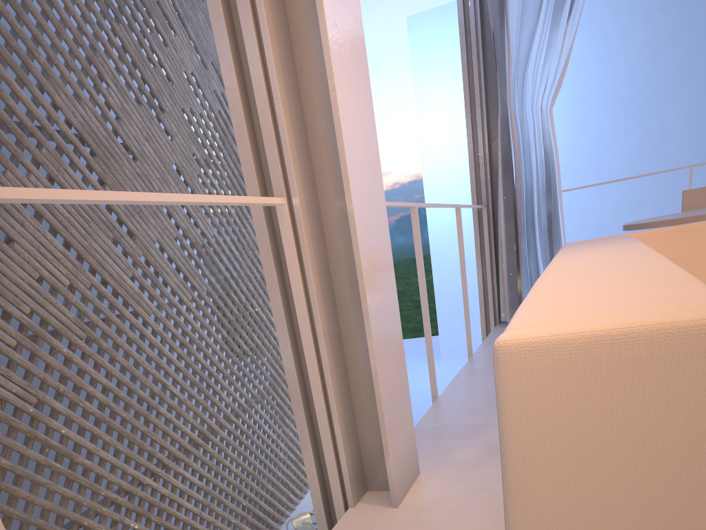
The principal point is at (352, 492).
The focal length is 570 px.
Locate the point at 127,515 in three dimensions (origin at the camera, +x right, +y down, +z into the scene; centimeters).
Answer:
(-109, 11, 273)

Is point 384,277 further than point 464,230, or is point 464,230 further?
point 464,230

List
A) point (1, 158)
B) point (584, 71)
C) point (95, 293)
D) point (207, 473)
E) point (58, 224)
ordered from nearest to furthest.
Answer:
point (1, 158) < point (58, 224) < point (207, 473) < point (95, 293) < point (584, 71)

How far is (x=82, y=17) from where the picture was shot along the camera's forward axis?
2601mm

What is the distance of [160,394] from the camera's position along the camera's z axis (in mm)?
2928

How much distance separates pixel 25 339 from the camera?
2.13 metres

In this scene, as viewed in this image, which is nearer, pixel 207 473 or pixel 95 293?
pixel 207 473

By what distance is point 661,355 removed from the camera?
27 cm

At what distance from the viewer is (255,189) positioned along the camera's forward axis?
0.81 meters

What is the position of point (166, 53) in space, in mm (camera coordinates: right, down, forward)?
(-1028, -2422, 3126)

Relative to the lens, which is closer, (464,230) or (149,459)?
(149,459)

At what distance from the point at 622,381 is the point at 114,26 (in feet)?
11.5

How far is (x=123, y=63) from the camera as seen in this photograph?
9.37ft

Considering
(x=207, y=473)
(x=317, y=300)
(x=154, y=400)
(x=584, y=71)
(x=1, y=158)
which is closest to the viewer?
(x=317, y=300)

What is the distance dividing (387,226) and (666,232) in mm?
532

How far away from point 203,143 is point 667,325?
3.97 m

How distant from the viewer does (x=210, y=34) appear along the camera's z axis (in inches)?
142

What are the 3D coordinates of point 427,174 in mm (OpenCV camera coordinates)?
(1050, -4464, 7962)

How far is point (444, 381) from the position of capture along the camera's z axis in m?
7.73

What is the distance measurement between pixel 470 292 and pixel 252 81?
8258 millimetres

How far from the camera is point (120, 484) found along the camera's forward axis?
2.60 meters

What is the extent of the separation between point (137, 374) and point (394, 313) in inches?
84.8

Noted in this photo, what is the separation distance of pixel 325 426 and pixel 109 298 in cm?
213
